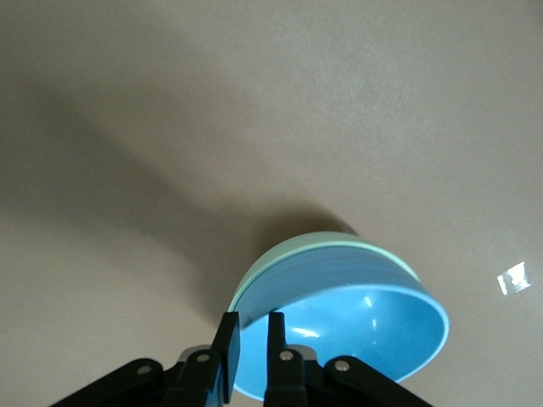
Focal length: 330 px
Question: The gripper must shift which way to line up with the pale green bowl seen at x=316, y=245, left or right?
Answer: right

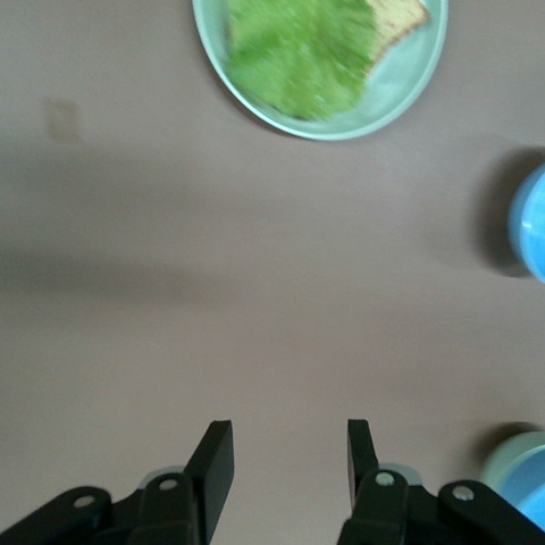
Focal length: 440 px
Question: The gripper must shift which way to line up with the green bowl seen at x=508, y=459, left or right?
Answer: right

